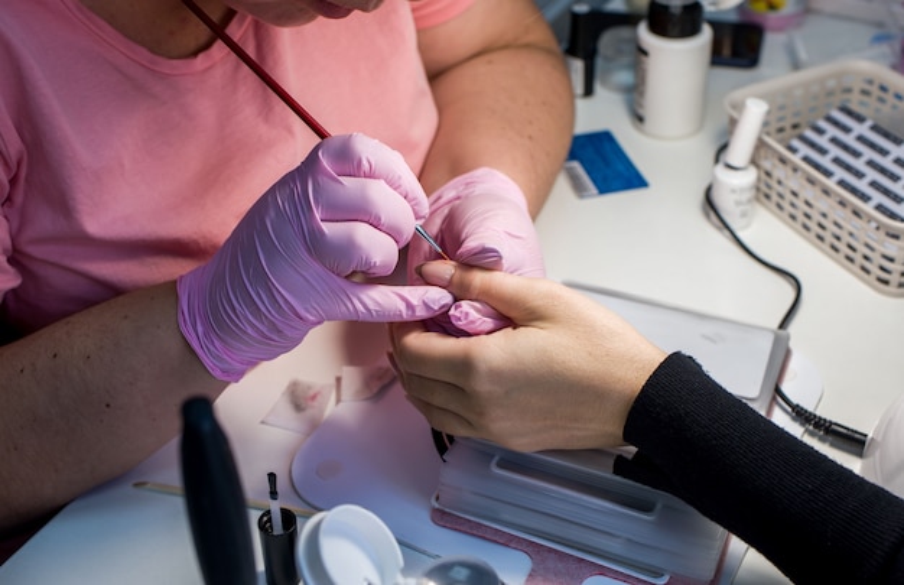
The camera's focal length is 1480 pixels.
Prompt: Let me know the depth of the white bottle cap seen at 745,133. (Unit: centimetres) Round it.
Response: 93 cm

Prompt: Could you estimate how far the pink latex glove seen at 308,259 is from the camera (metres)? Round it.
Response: 0.74 m

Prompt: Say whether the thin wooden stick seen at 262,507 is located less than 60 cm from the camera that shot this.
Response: no

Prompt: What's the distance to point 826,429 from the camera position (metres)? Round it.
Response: 0.79 m

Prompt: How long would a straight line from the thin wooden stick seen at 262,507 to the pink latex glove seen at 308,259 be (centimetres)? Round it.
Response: 13 cm

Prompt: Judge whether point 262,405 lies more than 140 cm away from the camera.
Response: no

